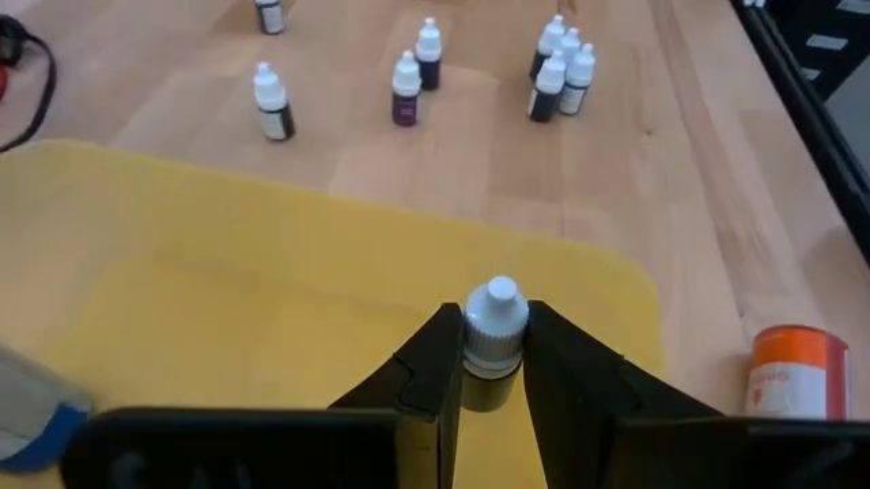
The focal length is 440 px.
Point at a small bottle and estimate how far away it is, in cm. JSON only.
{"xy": [269, 93], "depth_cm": 25.4}
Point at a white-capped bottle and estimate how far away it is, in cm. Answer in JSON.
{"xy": [581, 69], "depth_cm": 29.5}
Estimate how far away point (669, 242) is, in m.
0.259
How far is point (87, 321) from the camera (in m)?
0.198
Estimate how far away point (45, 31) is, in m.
0.325
